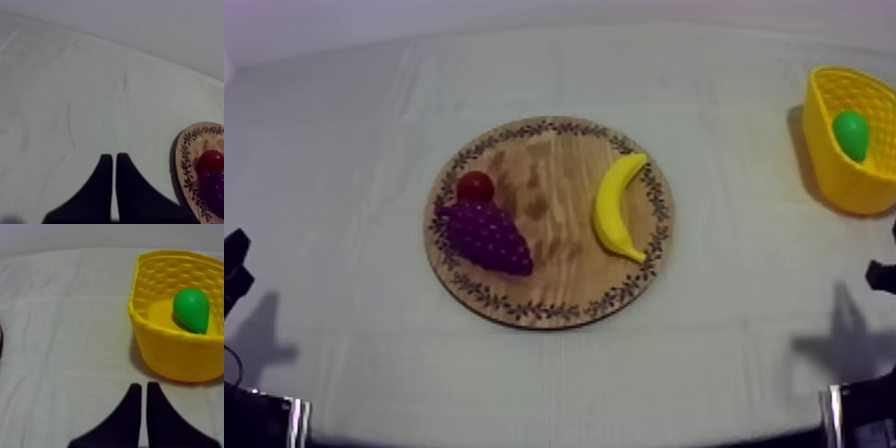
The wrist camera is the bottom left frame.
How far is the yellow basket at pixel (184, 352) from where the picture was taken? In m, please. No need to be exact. Along the camera's viewing axis, the yellow basket at pixel (184, 352) is 0.26 meters out.
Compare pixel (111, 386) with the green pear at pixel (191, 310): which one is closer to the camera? Looking at pixel (111, 386) and the green pear at pixel (191, 310), what sits nearer the lens is pixel (111, 386).
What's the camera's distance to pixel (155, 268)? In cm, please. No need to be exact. Along the camera's viewing axis, pixel (155, 268) is 40 centimeters out.
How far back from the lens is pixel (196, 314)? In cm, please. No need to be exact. From where the picture was taken, pixel (196, 314) is about 36 centimeters away.
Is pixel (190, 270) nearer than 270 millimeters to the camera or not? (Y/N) N
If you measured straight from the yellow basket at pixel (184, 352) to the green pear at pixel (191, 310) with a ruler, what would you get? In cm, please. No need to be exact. A string stretched from the yellow basket at pixel (184, 352) to the green pear at pixel (191, 310) would measure 13 centimeters.
